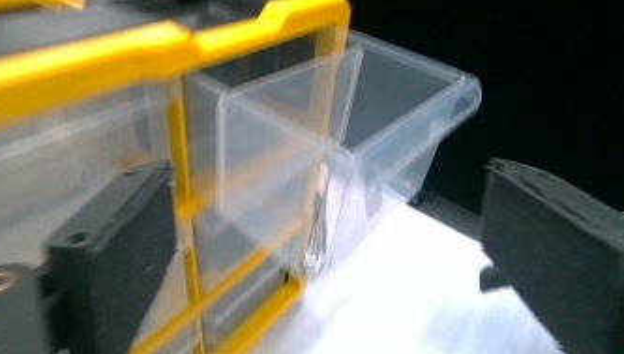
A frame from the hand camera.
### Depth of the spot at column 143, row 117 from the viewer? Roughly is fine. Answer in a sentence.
The camera sees the spot at column 143, row 117 at a depth of 19 cm.

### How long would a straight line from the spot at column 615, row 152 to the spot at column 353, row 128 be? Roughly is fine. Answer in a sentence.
A straight line from the spot at column 615, row 152 to the spot at column 353, row 128 would be 81 cm long.

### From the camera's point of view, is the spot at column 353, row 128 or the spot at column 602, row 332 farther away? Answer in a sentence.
Of the spot at column 602, row 332 and the spot at column 353, row 128, the camera is farther from the spot at column 353, row 128.

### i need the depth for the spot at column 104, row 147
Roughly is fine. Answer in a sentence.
The picture puts the spot at column 104, row 147 at a depth of 18 cm.

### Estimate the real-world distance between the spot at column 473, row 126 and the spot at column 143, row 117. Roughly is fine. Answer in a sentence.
In the real scene, the spot at column 473, row 126 and the spot at column 143, row 117 are separated by 97 cm, point to point.

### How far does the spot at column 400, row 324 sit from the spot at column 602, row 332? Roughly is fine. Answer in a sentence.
A string stretched from the spot at column 602, row 332 to the spot at column 400, row 324 would measure 39 cm.

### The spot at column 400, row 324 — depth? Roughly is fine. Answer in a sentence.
From where the picture was taken, the spot at column 400, row 324 is about 44 cm away.

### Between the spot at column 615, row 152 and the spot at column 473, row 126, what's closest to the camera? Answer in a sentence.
For the spot at column 615, row 152 versus the spot at column 473, row 126, closer to the camera is the spot at column 615, row 152.

